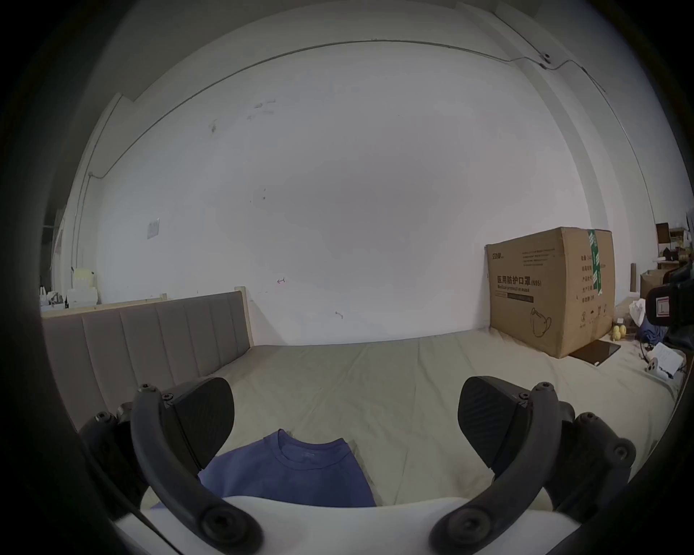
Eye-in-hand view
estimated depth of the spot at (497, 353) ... 67.5 cm.
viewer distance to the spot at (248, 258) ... 120.8 cm.
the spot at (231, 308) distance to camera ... 103.2 cm.
